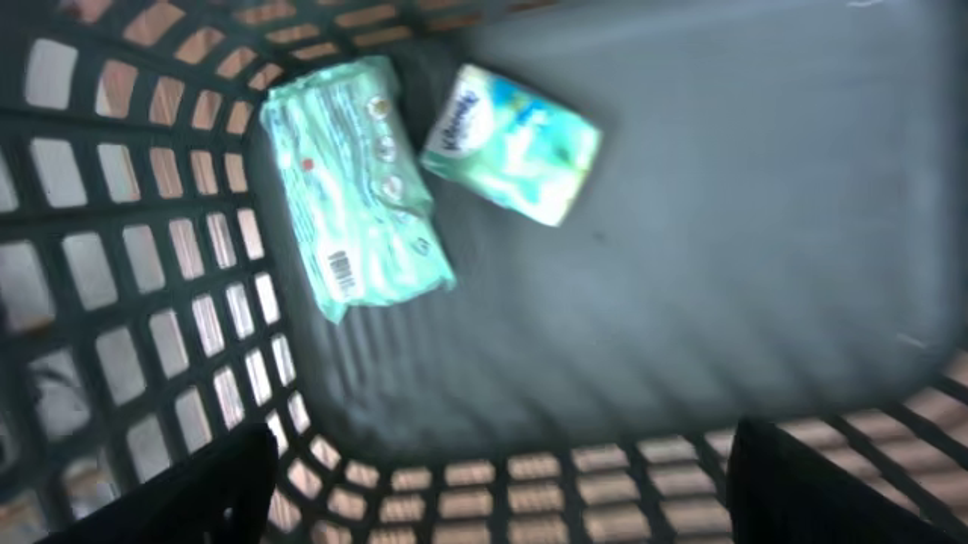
Weighing the green wipes pack at pixel [356, 180] against the basket at pixel [136, 302] for camera distance, the nearer is the basket.
In reality, the green tissue pack at pixel [511, 139] is 75 millimetres wide.
